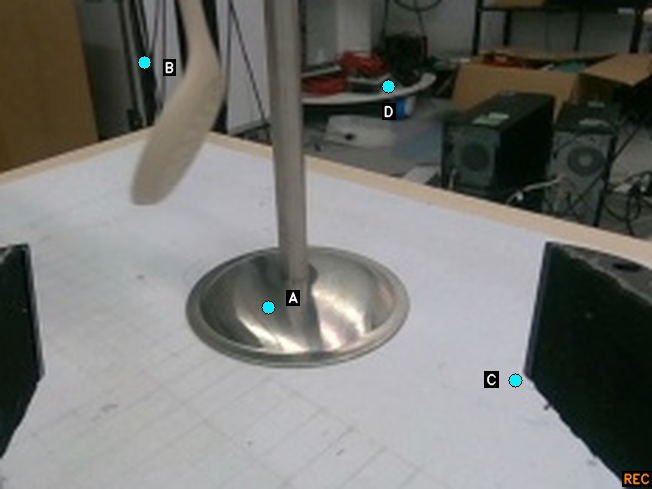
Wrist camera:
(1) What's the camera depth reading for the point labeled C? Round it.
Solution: 0.3m
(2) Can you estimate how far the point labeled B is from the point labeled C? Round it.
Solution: 1.6m
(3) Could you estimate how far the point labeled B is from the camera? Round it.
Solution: 1.7m
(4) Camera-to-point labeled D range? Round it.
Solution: 3.2m
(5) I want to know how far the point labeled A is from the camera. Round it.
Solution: 0.4m
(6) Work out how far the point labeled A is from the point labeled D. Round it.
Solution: 3.0m
